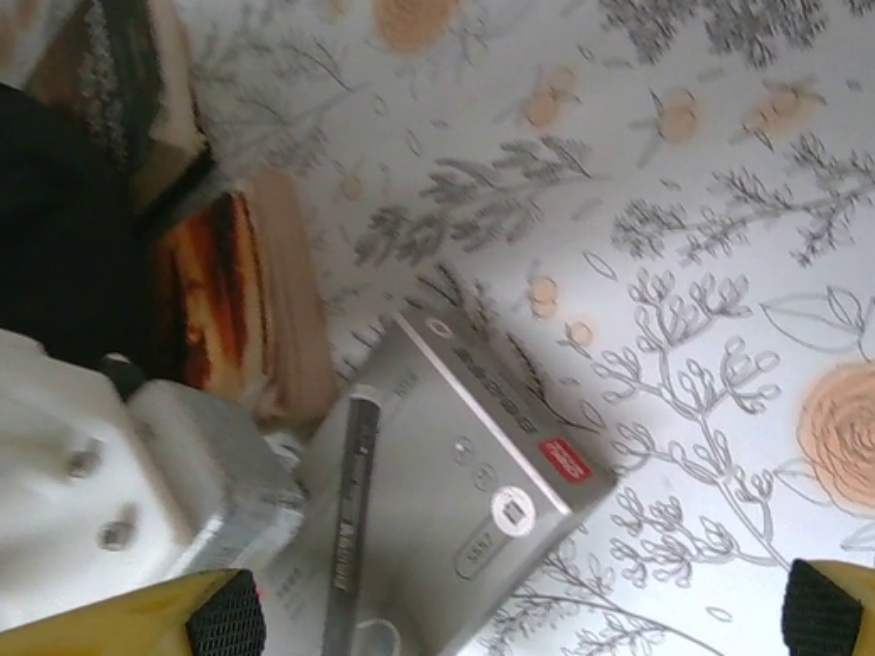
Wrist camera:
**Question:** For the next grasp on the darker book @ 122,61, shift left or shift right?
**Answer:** Left.

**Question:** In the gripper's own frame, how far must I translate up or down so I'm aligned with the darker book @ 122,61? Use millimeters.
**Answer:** Up: 62 millimetres.

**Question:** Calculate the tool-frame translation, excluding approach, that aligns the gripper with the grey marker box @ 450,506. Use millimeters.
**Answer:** Left: 20 millimetres, down: 57 millimetres.

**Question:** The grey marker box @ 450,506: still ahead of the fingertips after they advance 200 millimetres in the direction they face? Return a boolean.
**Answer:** False

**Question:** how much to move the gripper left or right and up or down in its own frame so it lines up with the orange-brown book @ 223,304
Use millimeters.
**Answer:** Left: 122 millimetres, down: 30 millimetres.

